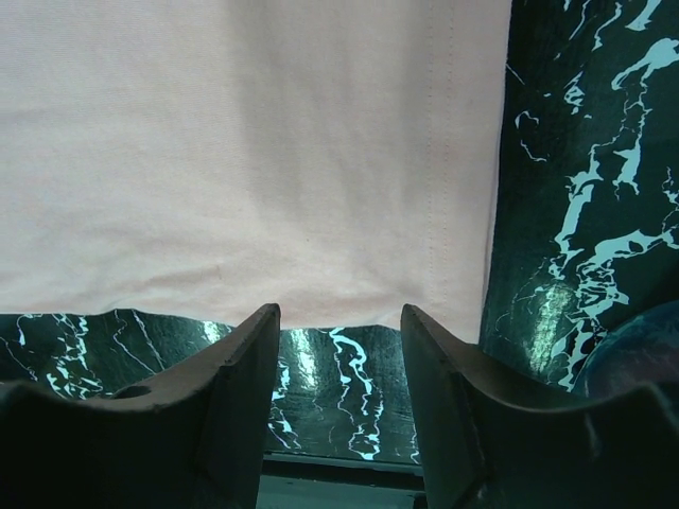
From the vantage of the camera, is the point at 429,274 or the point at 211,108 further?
the point at 429,274

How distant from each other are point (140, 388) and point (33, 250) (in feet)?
0.682

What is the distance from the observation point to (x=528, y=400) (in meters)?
0.066

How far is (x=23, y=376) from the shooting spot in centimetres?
31.9

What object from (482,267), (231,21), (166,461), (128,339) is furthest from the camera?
(128,339)

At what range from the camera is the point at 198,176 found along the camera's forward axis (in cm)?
18.7

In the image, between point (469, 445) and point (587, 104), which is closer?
point (469, 445)

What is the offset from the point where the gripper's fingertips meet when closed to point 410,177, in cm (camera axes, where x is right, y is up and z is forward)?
(3.0, 5.3, 2.5)

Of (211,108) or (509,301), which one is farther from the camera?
(509,301)

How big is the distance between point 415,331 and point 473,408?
54 millimetres

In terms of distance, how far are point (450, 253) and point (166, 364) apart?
207 millimetres

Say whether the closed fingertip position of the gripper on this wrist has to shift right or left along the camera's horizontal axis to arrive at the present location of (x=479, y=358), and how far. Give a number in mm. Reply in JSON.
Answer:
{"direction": "right", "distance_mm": 32}

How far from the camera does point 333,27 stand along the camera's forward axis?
0.143 m

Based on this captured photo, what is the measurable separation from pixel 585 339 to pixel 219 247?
0.197 meters

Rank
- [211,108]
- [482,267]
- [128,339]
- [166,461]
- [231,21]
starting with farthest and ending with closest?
[128,339]
[482,267]
[211,108]
[231,21]
[166,461]

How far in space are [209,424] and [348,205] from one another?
127mm

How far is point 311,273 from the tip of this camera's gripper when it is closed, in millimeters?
67

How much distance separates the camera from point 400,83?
0.152 metres

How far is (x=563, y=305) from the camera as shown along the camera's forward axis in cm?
20.6

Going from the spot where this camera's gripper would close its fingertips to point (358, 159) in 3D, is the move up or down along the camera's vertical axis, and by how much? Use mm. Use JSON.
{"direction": "up", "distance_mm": 61}

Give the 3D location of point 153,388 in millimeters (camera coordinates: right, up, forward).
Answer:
(-35, -24, 75)

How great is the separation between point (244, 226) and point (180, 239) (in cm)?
3.6

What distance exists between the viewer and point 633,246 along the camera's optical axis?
0.180 meters

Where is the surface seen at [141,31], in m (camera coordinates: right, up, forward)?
(-0.074, 0.083, 0.150)

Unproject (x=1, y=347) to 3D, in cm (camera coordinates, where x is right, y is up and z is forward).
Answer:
(-24.7, -6.4, 29.7)

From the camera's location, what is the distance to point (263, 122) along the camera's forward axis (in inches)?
6.61

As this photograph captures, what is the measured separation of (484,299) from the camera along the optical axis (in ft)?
0.688
